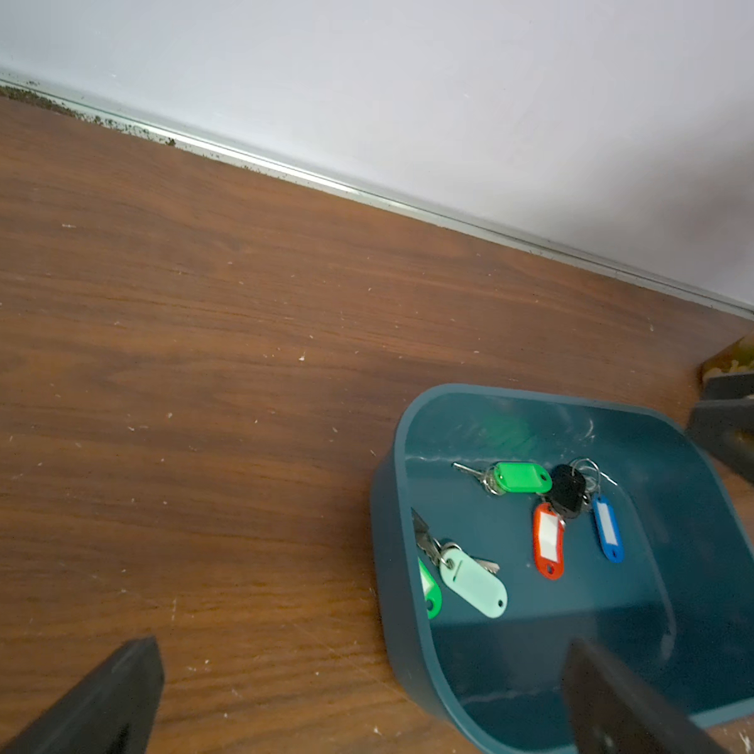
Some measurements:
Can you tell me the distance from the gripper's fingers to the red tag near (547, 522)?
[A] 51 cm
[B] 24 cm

[B] 24 cm

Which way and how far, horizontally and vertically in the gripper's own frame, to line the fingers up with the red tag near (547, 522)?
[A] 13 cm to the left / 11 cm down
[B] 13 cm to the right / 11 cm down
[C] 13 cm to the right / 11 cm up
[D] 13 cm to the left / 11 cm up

[B] 13 cm to the right / 11 cm down

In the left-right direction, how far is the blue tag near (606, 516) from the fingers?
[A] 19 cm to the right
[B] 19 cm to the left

[A] 19 cm to the right

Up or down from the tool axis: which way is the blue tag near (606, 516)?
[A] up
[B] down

[B] down

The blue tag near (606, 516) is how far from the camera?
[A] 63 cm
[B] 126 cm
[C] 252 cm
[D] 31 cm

[D] 31 cm

